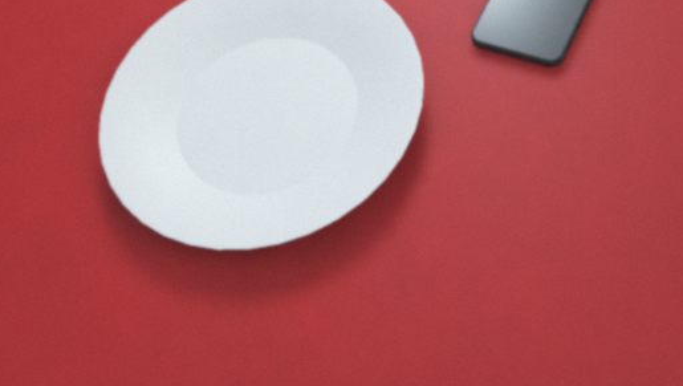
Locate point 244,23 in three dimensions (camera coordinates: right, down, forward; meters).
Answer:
(-0.073, -0.129, 0.707)

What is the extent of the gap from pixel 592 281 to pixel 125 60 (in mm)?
380

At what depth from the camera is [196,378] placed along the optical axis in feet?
1.911

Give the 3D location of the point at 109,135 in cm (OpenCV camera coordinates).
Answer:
(-16.4, -4.0, 66.8)

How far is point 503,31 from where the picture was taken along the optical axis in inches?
25.63

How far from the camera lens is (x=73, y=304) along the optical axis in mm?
630

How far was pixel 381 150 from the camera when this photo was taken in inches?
24.24

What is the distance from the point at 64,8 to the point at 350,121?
0.280m

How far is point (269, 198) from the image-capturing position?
629 mm

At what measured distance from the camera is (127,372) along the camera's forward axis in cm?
59.6

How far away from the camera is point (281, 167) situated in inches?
25.25

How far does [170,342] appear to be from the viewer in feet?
1.966

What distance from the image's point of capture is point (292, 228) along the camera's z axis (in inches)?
23.52

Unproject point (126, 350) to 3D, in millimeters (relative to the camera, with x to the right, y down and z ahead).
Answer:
(-139, 103, 604)
